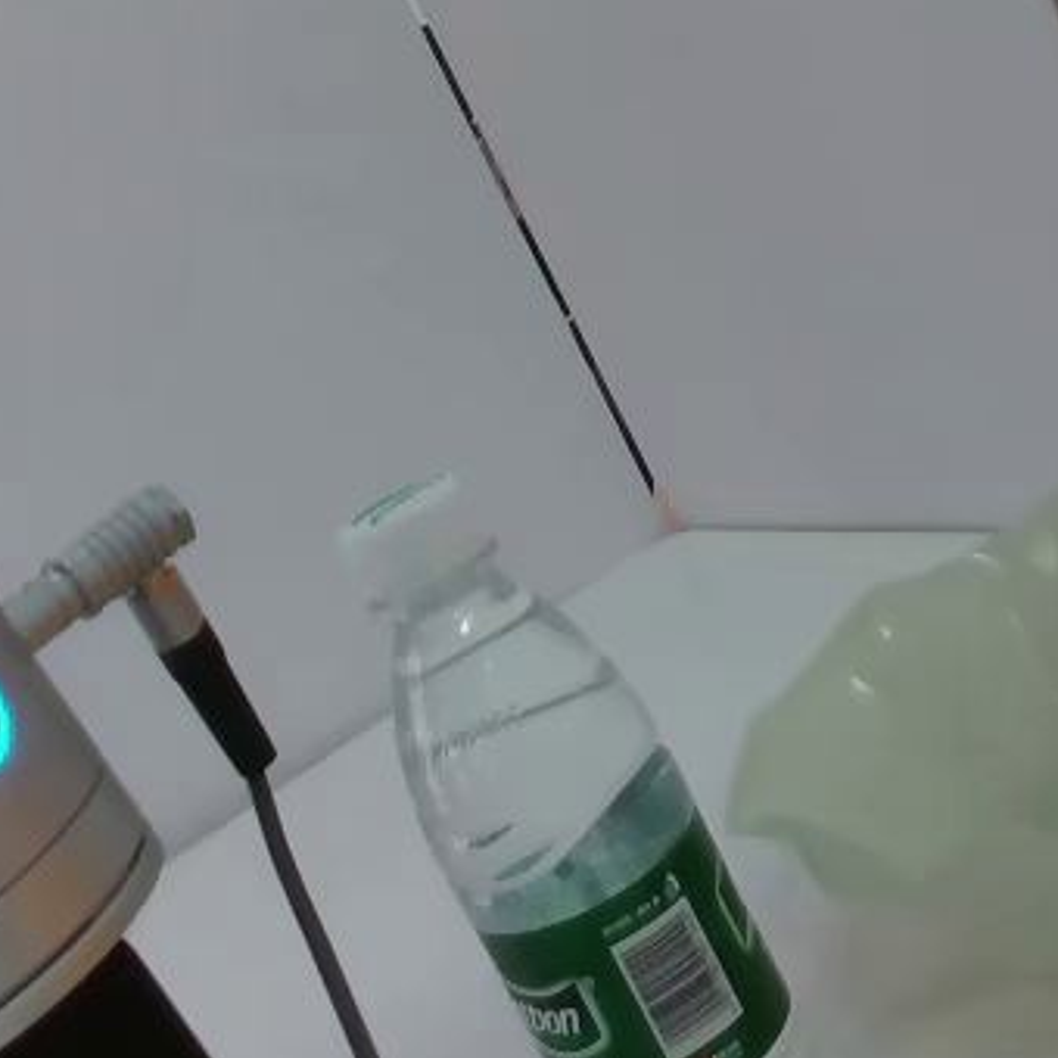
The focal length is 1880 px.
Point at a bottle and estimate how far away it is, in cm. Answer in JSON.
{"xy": [574, 866], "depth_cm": 41.8}
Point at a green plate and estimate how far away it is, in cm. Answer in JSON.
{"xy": [1025, 726], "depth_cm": 55.2}
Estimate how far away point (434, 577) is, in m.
0.421
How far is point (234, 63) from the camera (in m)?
0.893
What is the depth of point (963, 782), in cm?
53.8
